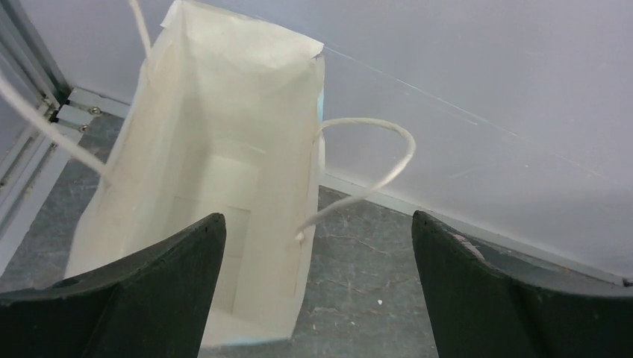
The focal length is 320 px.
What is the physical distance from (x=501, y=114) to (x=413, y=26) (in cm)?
14.7

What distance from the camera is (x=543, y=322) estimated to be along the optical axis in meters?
0.061

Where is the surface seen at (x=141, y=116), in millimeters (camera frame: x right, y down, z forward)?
(-112, -39, 199)

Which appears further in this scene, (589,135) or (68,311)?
(589,135)

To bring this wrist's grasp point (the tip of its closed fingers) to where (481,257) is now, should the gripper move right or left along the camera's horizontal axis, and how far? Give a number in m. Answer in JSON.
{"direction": "right", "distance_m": 0.047}

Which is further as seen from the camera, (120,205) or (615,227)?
(615,227)

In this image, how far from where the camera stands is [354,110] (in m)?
0.381

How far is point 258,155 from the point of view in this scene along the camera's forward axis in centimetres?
46.6

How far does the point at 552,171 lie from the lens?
0.416 meters

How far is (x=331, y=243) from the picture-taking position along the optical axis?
49.6cm

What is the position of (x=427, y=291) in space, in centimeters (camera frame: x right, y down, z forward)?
(4.2, 4.4, 12.7)

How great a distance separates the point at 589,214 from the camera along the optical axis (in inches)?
19.72

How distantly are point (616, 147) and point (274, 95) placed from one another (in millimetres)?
376

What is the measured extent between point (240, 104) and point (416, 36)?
186 millimetres

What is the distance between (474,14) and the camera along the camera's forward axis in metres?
0.249

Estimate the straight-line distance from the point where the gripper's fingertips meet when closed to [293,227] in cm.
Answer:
5.9

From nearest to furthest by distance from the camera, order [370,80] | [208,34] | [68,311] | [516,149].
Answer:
[68,311] → [208,34] → [370,80] → [516,149]

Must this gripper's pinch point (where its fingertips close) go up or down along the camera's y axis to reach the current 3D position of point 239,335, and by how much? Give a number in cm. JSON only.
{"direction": "down", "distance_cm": 6.6}

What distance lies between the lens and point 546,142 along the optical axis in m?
0.366

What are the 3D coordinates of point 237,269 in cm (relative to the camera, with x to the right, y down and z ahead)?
(-11.3, 12.1, 43.5)

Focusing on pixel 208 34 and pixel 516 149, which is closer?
pixel 208 34

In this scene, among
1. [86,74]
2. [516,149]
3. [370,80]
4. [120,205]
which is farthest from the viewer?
[86,74]

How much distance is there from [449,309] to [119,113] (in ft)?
1.618

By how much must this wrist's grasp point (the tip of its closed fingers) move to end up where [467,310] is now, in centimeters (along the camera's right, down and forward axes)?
(4.4, 1.9, -5.7)

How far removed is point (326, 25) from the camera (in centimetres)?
28.3

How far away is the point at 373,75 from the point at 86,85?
1.292ft

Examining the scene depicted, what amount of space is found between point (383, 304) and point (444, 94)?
32.6 cm
